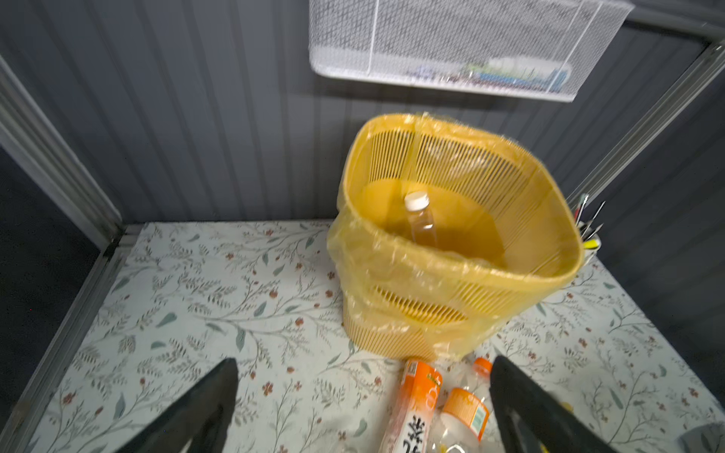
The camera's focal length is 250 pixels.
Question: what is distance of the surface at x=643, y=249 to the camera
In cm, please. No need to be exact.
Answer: 62 cm

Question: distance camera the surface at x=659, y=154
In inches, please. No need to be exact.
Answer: 23 in

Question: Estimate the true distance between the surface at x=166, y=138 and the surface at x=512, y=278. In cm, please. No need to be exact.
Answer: 56 cm

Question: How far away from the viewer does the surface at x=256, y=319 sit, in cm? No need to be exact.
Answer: 46 cm

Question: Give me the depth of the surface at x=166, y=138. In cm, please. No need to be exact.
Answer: 45 cm

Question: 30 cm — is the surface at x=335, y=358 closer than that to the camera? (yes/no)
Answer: no

